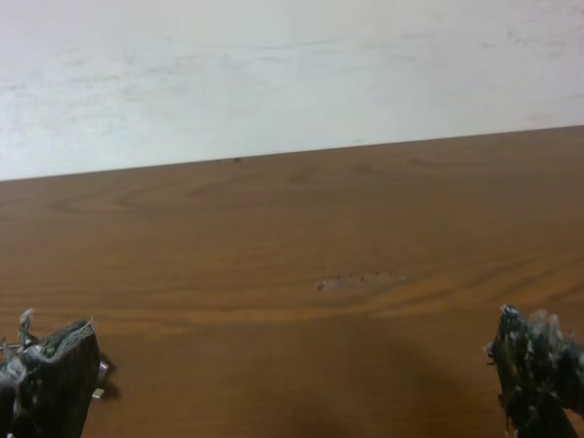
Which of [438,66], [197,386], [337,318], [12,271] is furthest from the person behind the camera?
[438,66]

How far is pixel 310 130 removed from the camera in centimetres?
59.1

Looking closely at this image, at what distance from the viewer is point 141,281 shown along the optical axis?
1.255 ft

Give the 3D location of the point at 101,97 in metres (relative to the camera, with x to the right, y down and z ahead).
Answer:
(-0.269, -0.171, 0.550)

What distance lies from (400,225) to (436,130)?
24.8 cm

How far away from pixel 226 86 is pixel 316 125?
0.464 feet

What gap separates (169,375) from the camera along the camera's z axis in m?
0.288

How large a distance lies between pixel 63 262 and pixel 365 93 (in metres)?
0.445

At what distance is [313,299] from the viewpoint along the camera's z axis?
1.120 feet

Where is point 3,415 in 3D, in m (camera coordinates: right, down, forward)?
(-0.048, 0.032, 0.064)

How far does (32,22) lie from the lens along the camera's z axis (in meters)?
0.501

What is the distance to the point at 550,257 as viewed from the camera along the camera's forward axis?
1.182ft

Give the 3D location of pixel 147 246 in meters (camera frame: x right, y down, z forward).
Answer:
(-0.159, 0.030, 0.433)

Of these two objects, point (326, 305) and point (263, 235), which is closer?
point (326, 305)

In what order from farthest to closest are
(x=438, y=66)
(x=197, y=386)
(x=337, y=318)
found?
1. (x=438, y=66)
2. (x=337, y=318)
3. (x=197, y=386)

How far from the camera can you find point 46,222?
1.633ft

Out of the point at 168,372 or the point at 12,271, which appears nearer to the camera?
the point at 168,372

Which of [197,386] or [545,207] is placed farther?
[545,207]

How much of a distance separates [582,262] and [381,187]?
22.0cm

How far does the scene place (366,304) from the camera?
33.2cm

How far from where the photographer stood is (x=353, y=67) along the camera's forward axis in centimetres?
55.0

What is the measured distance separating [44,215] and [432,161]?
1.727 feet

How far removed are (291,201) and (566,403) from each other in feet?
1.393
